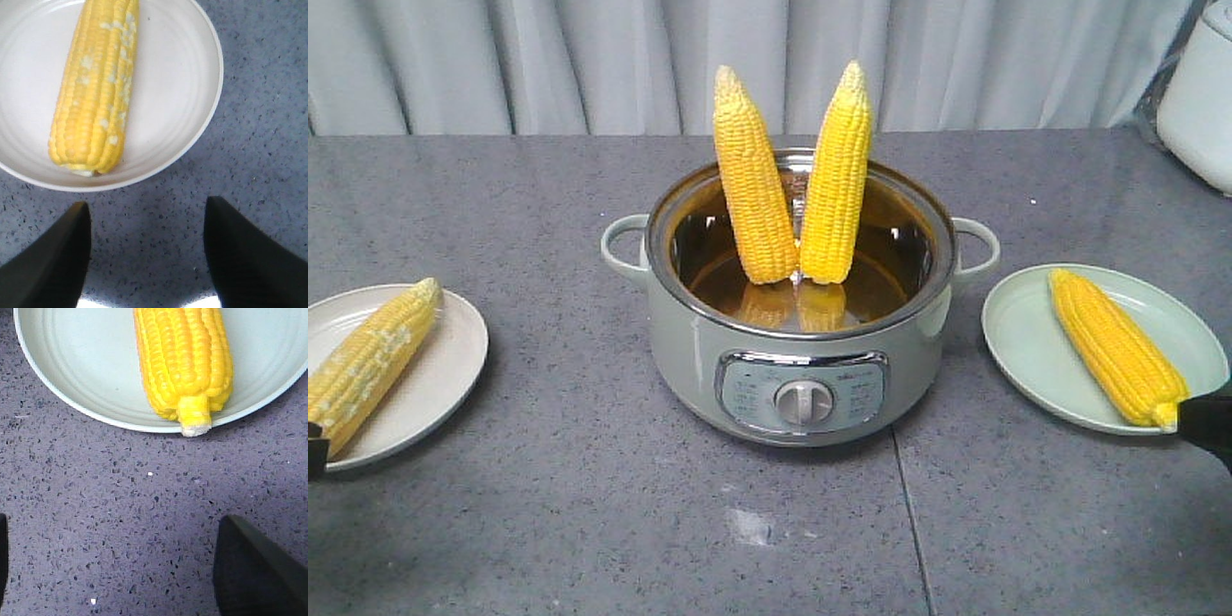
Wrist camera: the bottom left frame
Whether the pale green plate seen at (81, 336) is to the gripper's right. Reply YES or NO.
NO
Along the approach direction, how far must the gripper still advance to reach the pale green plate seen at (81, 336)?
Approximately 7.6 in.
